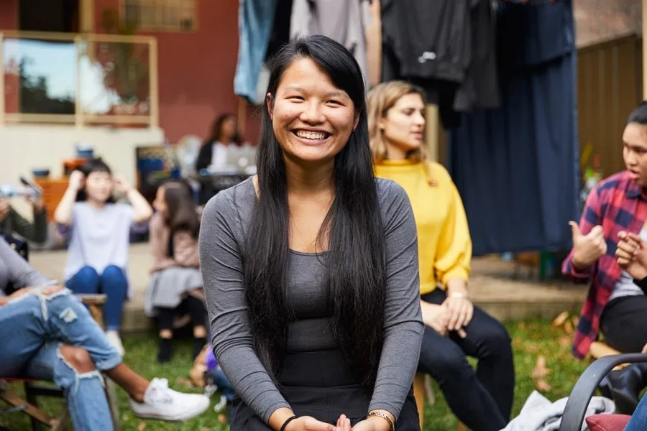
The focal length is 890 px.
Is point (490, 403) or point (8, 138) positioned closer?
point (490, 403)

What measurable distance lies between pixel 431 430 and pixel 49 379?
168 cm

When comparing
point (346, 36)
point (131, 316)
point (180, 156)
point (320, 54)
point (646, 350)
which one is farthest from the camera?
point (180, 156)

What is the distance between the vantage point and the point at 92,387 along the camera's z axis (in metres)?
3.31

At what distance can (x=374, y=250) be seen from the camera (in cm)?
241

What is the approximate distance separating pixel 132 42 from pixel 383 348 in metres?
9.99

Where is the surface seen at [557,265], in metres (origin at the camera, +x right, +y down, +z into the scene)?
(1.83, 0.39, 6.96)

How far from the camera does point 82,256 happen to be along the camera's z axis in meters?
5.54

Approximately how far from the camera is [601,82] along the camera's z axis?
7285 millimetres

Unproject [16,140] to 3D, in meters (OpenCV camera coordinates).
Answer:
(-3.88, -0.95, 11.27)

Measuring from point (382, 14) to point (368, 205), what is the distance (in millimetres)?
2814

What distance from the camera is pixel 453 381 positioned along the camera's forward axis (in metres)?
3.22

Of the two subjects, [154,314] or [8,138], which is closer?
[154,314]

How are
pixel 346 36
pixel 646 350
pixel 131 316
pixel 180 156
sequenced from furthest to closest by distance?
pixel 180 156, pixel 131 316, pixel 346 36, pixel 646 350

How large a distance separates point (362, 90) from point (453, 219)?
56.2 inches

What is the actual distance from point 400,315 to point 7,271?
1.98m

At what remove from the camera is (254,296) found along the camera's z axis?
2357 mm

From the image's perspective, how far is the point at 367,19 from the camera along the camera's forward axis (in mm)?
4922

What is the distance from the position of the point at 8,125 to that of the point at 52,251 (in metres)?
2.96

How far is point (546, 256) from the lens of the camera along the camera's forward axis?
693cm

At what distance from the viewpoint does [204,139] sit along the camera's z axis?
12.6 m

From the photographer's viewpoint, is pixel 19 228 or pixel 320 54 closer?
pixel 320 54

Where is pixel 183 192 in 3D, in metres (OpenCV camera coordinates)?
(-0.89, -0.15, 5.67)
